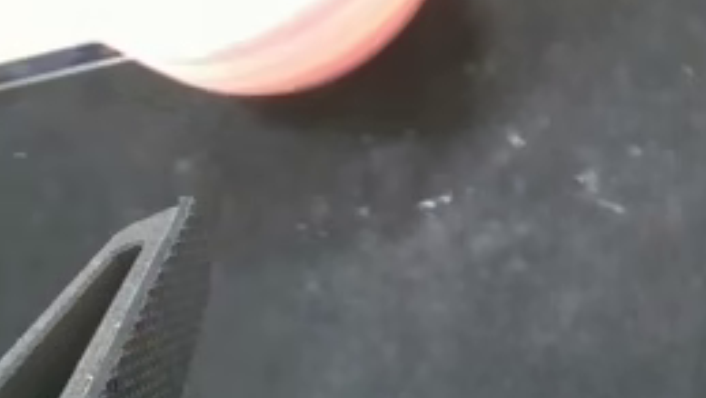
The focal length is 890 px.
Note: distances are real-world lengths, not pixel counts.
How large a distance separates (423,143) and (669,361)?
121 mm

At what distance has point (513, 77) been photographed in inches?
12.75

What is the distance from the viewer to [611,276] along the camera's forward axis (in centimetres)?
26.9

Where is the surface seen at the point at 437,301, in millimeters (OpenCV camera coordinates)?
(28, 33, 287)

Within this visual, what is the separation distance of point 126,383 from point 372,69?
262 millimetres

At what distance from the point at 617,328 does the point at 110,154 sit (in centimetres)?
22.0

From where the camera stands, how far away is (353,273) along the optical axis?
30.4cm

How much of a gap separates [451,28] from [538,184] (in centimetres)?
8.2

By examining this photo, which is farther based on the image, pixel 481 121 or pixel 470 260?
pixel 481 121

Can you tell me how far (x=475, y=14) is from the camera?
1.139ft

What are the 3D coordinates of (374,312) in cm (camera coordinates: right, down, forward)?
(0.8, 3.8, 29.3)

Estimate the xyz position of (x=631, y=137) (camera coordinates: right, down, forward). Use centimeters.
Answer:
(9.4, -2.1, 29.3)

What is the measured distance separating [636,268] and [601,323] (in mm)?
21

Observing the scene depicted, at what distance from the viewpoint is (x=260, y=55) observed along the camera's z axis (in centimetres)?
30.0

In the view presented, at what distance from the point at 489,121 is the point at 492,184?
2.7cm

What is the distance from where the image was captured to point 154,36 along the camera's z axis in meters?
0.313

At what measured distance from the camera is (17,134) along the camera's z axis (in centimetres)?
40.2

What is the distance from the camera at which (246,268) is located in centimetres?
32.2

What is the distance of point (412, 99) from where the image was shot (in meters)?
0.335
